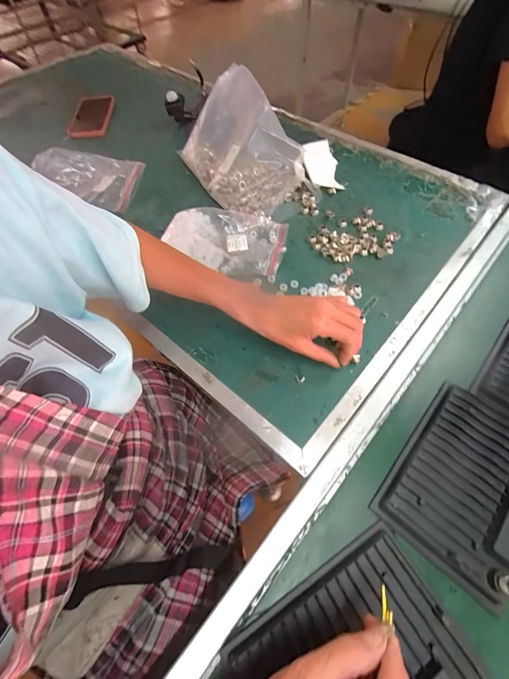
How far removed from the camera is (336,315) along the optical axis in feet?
1.12

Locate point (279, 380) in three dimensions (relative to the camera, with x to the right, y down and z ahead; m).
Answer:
(0.030, 0.050, 0.383)

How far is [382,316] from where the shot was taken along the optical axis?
1.408ft

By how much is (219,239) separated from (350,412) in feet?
1.03

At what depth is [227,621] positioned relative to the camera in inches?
10.84

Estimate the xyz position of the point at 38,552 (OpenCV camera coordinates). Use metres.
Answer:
(-0.134, 0.132, 0.193)

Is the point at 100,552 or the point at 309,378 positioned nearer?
the point at 100,552

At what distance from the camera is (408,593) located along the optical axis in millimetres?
270

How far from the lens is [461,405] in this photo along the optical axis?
13.89 inches

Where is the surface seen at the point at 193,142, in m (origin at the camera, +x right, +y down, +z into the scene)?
(-0.116, -0.376, 0.594)

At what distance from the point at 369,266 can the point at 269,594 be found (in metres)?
0.43

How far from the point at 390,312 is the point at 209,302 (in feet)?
0.81

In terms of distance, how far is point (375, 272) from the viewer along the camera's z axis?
0.47 m

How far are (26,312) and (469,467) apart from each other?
0.41m

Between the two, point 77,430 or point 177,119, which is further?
point 177,119

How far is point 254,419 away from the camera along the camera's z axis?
35.7cm

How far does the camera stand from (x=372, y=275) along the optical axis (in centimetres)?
46.5

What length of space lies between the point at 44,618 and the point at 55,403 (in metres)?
0.14

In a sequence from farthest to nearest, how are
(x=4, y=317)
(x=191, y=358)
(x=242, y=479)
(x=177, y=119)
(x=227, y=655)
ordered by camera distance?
1. (x=177, y=119)
2. (x=242, y=479)
3. (x=191, y=358)
4. (x=227, y=655)
5. (x=4, y=317)

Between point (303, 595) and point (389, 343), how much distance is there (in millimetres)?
288

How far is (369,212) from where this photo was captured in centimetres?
53.5

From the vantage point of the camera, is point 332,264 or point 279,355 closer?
point 279,355

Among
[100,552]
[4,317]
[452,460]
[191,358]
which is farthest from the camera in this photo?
[191,358]
